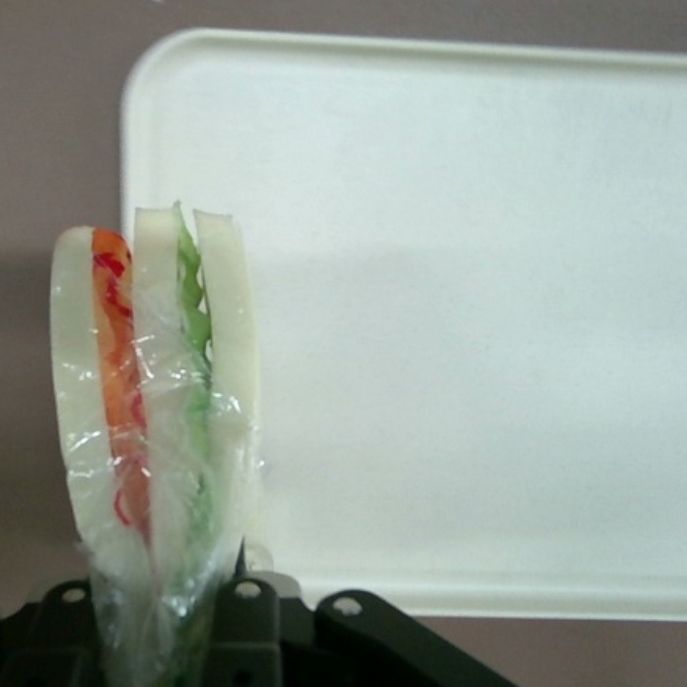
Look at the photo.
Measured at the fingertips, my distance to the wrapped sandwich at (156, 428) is 49 mm.
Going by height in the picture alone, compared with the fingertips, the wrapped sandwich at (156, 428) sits higher.
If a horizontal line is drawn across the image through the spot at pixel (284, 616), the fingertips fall above it.
